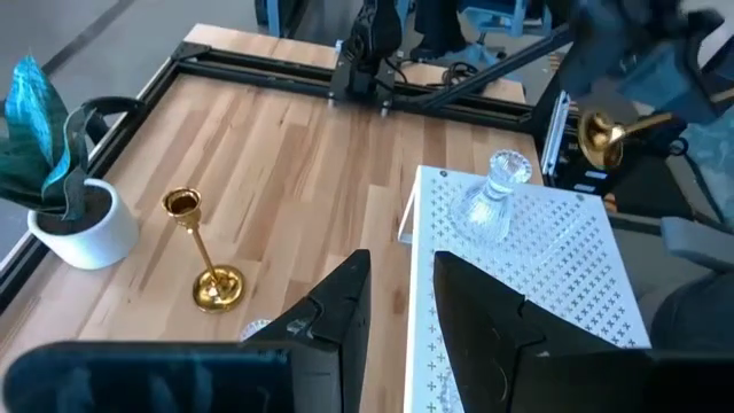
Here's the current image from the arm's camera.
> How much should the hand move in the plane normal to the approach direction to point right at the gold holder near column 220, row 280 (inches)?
Left: 8.2 inches, then down: 7.9 inches.
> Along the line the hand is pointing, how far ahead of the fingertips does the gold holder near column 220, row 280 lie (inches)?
~13.0 inches.
